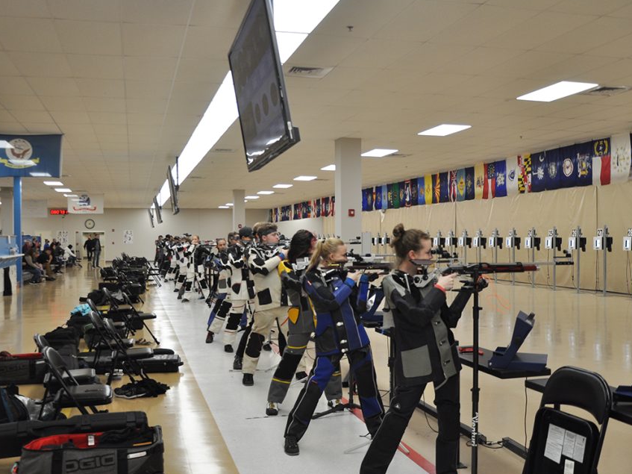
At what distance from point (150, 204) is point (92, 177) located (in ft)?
46.8

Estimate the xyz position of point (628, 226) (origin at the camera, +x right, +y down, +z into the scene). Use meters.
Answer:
(7.00, -0.23, 13.25)

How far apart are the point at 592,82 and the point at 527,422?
234 inches

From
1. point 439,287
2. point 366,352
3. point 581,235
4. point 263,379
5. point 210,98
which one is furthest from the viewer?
point 581,235

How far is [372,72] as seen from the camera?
7.91m

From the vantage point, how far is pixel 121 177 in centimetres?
2031

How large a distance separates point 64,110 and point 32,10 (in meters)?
4.58

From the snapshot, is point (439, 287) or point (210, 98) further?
point (210, 98)

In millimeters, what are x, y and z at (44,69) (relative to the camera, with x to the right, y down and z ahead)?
(-3469, -2144, 7571)

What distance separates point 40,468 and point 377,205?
21799 mm

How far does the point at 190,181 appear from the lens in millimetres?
20992

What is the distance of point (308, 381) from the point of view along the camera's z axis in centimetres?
394

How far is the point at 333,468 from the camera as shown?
3.60m

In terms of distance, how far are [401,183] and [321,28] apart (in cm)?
1676

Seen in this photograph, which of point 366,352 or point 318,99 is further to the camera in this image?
point 318,99

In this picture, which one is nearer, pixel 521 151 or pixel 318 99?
pixel 318 99

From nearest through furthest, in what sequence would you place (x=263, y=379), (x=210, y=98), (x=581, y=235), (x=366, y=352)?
1. (x=366, y=352)
2. (x=263, y=379)
3. (x=210, y=98)
4. (x=581, y=235)

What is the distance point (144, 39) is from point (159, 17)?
0.69m

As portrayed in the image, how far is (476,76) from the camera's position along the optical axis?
8103 millimetres

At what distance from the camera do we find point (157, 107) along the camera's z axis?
9713 mm

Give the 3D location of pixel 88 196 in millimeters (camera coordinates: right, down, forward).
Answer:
(-10228, -1812, 26652)

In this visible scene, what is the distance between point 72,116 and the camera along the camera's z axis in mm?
10452

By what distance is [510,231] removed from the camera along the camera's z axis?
16873 mm
